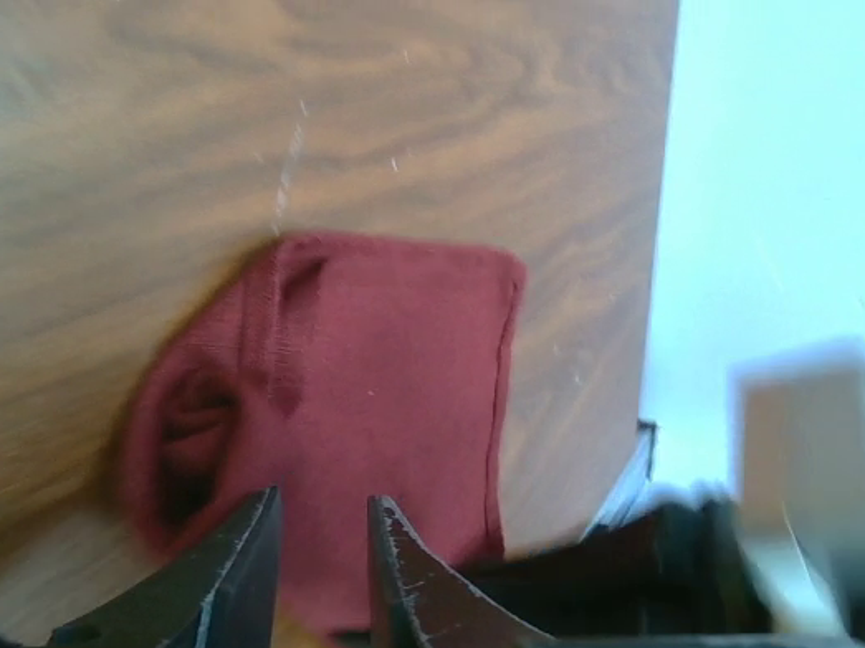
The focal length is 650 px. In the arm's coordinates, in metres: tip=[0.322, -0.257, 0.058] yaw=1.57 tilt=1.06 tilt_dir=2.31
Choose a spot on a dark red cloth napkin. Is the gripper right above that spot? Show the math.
Dark red cloth napkin: pixel (341, 379)
Spot straight below the gripper: (185, 466)
Error right in the picture ≈ 0.070 m
Error up in the picture ≈ 0.014 m
Picture right, in the arm's axes = (cos(yaw), sin(yaw)) = (cos(1.57), sin(1.57)) = (0.001, 1.000)
Picture up, in the arm's axes = (-sin(yaw), cos(yaw)) = (-1.000, 0.001)
Move = error right * picture right + error up * picture up = 0.070 * (0.001, 1.000) + 0.014 * (-1.000, 0.001) = (-0.014, 0.070) m
New position = tip + move = (0.322, -0.257) + (-0.014, 0.070) = (0.308, -0.187) m
Length of the move = sqrt((-0.014)^2 + 0.070^2) = 0.071 m
Lined up (within 0.02 m)? 0.071 >= 0.02, so no
